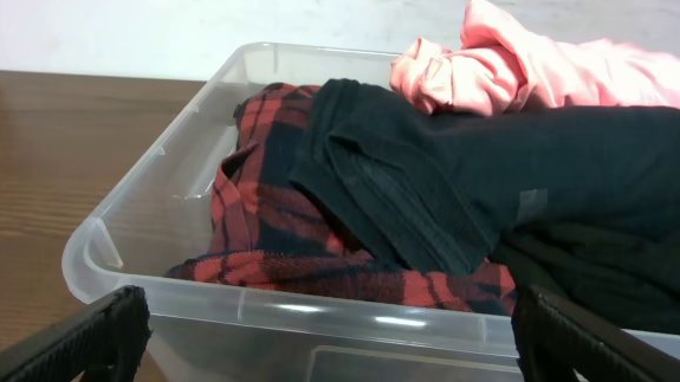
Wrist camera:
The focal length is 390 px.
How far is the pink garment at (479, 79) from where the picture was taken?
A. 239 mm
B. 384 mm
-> A
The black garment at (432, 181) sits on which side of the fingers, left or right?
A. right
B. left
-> A
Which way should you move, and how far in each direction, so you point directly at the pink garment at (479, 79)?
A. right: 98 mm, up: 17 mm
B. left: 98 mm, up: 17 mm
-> A
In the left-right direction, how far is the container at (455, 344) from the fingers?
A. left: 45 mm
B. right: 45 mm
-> B
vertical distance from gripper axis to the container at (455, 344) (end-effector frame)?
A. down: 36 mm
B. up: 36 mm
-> A
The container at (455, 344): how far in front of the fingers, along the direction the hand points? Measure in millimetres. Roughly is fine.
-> 18 mm
